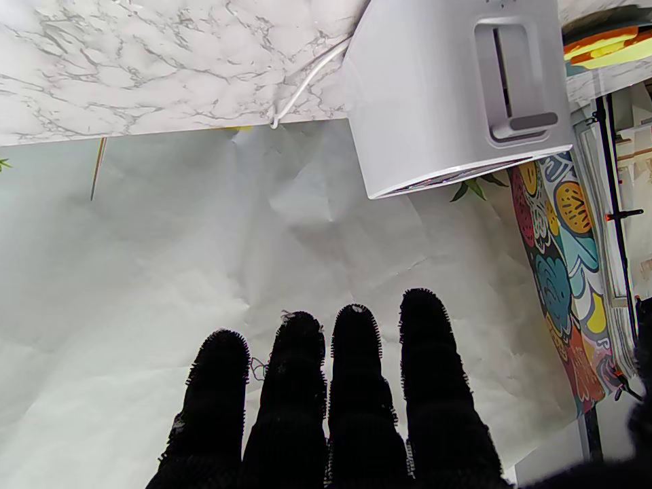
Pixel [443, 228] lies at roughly 1049 millimeters from the camera.
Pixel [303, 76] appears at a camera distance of 469 millimeters.
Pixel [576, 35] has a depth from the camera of 484 millimeters.
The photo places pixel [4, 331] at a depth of 646 millimeters.
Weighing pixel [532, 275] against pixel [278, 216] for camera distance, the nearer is pixel [278, 216].
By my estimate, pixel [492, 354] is 1011 millimeters from the camera.
